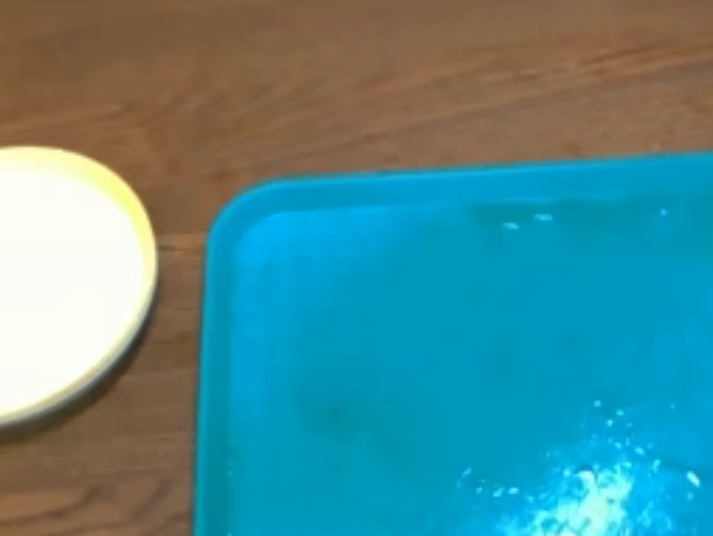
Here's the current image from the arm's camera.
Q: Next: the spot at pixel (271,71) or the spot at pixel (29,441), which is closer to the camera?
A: Pretty sure it's the spot at pixel (29,441).
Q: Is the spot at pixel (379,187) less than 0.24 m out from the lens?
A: Nope.
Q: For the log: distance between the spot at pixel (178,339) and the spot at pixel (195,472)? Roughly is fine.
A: 0.08 m
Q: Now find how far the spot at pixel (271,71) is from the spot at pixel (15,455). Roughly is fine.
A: ~0.31 m
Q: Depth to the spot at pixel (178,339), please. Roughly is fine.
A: Close to 0.52 m.
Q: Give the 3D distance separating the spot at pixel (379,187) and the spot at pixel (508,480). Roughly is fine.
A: ~0.20 m
